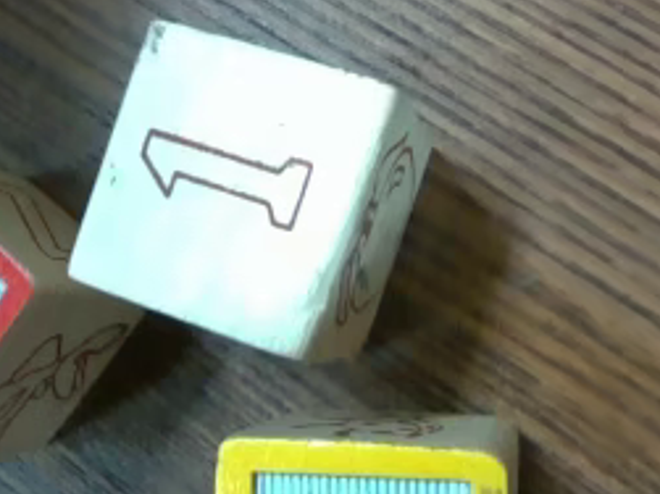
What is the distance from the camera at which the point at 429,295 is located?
11.4 centimetres

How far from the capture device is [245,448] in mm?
86

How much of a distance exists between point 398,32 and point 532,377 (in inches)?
1.97

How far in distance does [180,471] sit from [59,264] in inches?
1.43

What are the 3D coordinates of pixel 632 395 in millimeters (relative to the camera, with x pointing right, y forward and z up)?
(38, 106, -19)

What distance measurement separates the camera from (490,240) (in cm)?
11.2

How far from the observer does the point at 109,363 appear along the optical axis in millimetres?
124

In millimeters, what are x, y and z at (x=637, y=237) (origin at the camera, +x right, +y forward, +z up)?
(40, 108, 1)

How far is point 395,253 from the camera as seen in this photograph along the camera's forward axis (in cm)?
11.2

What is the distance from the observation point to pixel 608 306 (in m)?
0.108

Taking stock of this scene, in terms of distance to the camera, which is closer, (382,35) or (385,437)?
(385,437)

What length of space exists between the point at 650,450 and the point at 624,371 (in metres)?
0.010

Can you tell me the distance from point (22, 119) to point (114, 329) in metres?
0.038

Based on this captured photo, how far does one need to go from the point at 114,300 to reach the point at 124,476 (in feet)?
0.091

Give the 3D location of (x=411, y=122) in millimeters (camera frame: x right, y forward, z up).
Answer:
(9, 97, 14)

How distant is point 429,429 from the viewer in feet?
0.311

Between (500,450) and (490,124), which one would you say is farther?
(490,124)

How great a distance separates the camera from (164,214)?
0.091 metres

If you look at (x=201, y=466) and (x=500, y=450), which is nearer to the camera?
(x=500, y=450)

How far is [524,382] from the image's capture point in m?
0.110
